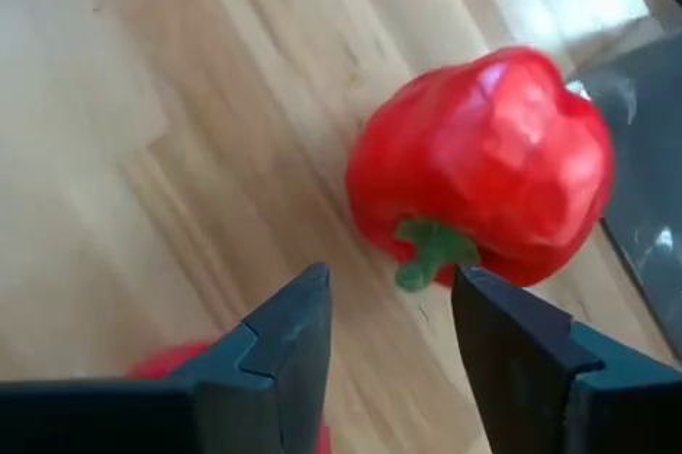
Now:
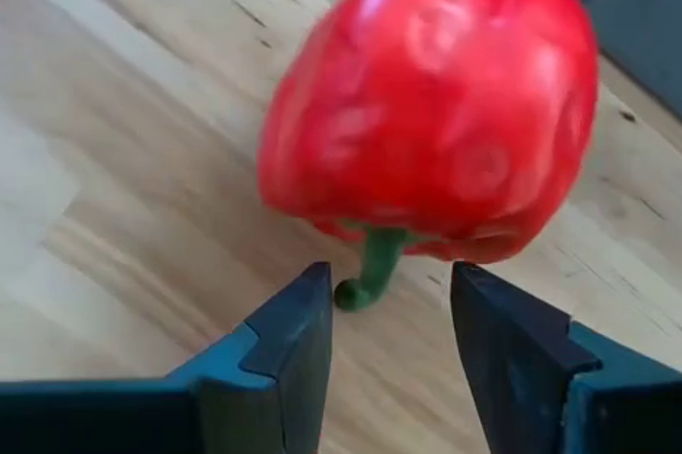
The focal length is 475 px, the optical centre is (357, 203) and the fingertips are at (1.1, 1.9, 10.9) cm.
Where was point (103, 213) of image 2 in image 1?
[178, 158]
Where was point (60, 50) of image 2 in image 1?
[194, 13]
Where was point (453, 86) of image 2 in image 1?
[538, 149]
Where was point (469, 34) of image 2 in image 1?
[550, 119]
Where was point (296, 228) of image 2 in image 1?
[330, 225]
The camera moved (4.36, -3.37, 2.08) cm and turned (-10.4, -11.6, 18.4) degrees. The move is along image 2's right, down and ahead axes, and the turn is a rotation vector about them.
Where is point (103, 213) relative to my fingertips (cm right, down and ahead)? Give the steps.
In image 1: (178, 158)
Lens distortion: small
Corrected for the turn = (178, 158) rotated by (10.4, 11.6, -18.4) degrees = (259, 118)
Shift in x = 259 - 103 = 156 px
Pixels from centre = 259 - 357 = -98 px
Depth = (focal length · move right - pixels from centre · move ahead) / shift = (475 · 4.36 - (-98) · 2.08) / 156 = (2071 - (-203.84)) / 156 = 2274.84 / 156 = 14.6 cm
Right of the camera = (x - centre x) · depth / focal length = (103 - 357) · 14.6 / 475 = -7.8 cm
Down from the camera = (y - centre y) · depth / focal length = (213 - 203) · 14.6 / 475 = 0.3 cm
Offset = (right, down, depth) - fingertips = (-7.8, 0.3, 14.6) - (1.1, 1.9, 10.9) = (-8.9, -1.6, 3.7) cm
If I closed now, would that point be between the fingertips? no
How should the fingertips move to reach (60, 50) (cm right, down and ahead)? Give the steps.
In image 1: (194, 13)
Lens distortion: small
Corrected for the turn = (194, 13) rotated by (10.4, 11.6, -18.4) degrees = (220, -29)
Shift in x = 220 - 60 = 160 px
Pixels from centre = 220 - 357 = -137 px
Depth = (focal length · move right - pixels from centre · move ahead) / shift = (475 · 4.36 - (-137) · 2.08) / 160 = (2071 - (-284.96)) / 160 = 2355.96 / 160 = 14.7 cm
Right of the camera ≈ -9.3 cm
Down from the camera ≈ -4.9 cm
Offset = (right, down, depth) - fingertips = (-9.3, -4.9, 14.7) - (1.1, 1.9, 10.9) = (-10.4, -6.8, 3.8) cm
If I closed now, would that point be between the fingertips? no
